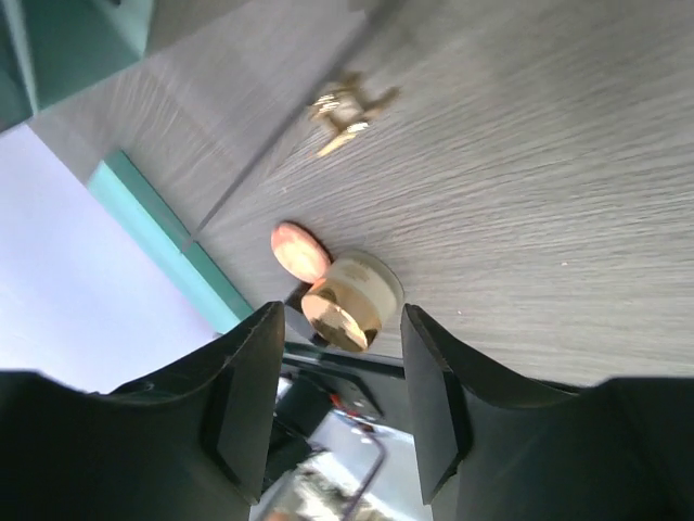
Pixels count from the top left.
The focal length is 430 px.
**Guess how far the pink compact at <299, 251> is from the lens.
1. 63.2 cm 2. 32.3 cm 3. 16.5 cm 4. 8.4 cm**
2. 32.3 cm

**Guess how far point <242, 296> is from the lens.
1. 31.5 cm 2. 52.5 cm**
2. 52.5 cm

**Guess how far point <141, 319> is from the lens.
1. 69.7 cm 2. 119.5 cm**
1. 69.7 cm

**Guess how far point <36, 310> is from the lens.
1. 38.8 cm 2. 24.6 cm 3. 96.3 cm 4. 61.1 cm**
4. 61.1 cm

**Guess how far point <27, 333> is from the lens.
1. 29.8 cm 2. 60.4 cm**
2. 60.4 cm

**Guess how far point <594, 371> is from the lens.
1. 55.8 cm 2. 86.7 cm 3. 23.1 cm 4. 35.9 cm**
3. 23.1 cm

